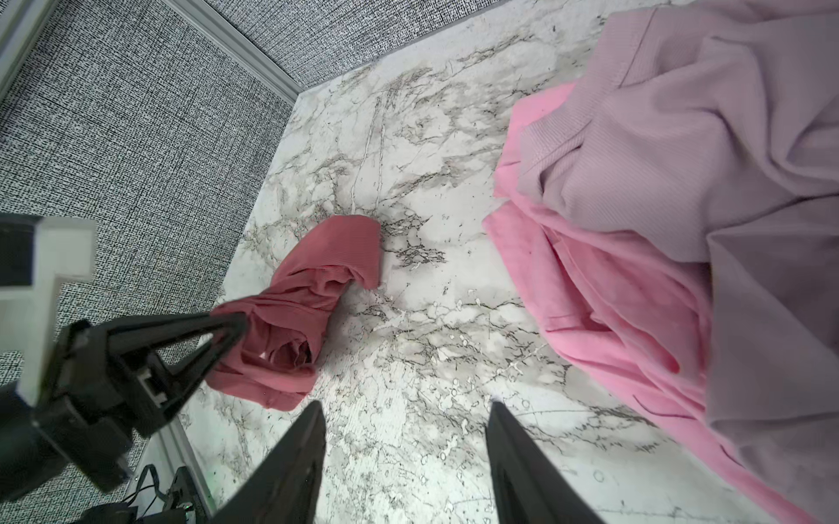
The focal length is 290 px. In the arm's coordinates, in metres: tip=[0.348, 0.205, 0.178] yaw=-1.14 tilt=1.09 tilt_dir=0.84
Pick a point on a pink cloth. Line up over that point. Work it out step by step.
Pink cloth: at (618, 304)
Spot straight below the gripper: (541, 416)
Error right in the picture ~ 0.065 m
Error up in the picture ~ 0.054 m
Picture right, in the arm's axes = (cos(yaw), sin(yaw)) = (cos(-1.14), sin(-1.14)) = (0.418, -0.909)
Picture up, in the arm's axes = (-sin(yaw), cos(yaw)) = (0.909, 0.418)
Move = error right * picture right + error up * picture up = 0.065 * (0.418, -0.909) + 0.054 * (0.909, 0.418) = (0.076, -0.037) m
Goal = tip + move = (0.348, 0.205) + (0.076, -0.037) = (0.424, 0.168) m
Length of the move = sqrt(0.076**2 + (-0.037)**2) = 0.085 m
Already lined up (within 0.02 m)? 0.085 >= 0.02, so no
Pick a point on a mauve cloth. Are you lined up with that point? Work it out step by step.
Mauve cloth: at (266, 372)
Spot straight below the gripper: (541, 416)
Error right in the picture ~ -0.225 m
Error up in the picture ~ 0.036 m
Picture right, in the arm's axes = (cos(yaw), sin(yaw)) = (cos(-1.14), sin(-1.14)) = (0.418, -0.909)
Picture up, in the arm's axes = (-sin(yaw), cos(yaw)) = (0.909, 0.418)
Move = error right * picture right + error up * picture up = -0.225 * (0.418, -0.909) + 0.036 * (0.909, 0.418) = (-0.061, 0.220) m
Goal = tip + move = (0.348, 0.205) + (-0.061, 0.220) = (0.287, 0.425) m
Length of the move = sqrt((-0.061)**2 + 0.220**2) = 0.228 m
Lined up (within 0.02 m)? 0.228 >= 0.02, so no
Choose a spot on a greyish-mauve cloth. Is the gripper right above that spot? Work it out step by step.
Greyish-mauve cloth: at (686, 149)
Spot straight below the gripper: (541, 416)
Error right in the picture ~ 0.109 m
Error up in the picture ~ 0.104 m
Picture right, in the arm's axes = (cos(yaw), sin(yaw)) = (cos(-1.14), sin(-1.14)) = (0.418, -0.909)
Picture up, in the arm's axes = (-sin(yaw), cos(yaw)) = (0.909, 0.418)
Move = error right * picture right + error up * picture up = 0.109 * (0.418, -0.909) + 0.104 * (0.909, 0.418) = (0.140, -0.056) m
Goal = tip + move = (0.348, 0.205) + (0.140, -0.056) = (0.488, 0.149) m
Length of the move = sqrt(0.140**2 + (-0.056)**2) = 0.151 m
Lined up (within 0.02 m)? 0.151 >= 0.02, so no
